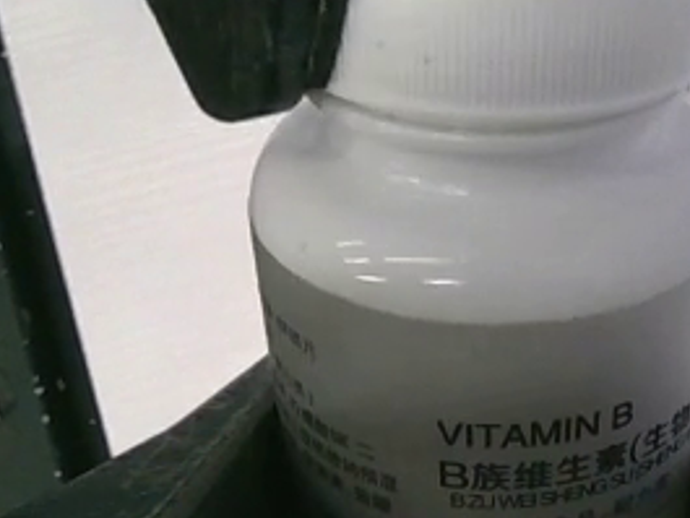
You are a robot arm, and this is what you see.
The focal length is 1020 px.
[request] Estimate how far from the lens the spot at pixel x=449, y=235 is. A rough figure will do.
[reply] That's 0.08 m.
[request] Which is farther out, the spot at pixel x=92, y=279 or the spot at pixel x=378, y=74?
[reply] The spot at pixel x=92, y=279 is further away.
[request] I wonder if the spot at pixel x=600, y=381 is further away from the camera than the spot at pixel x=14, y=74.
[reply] nope
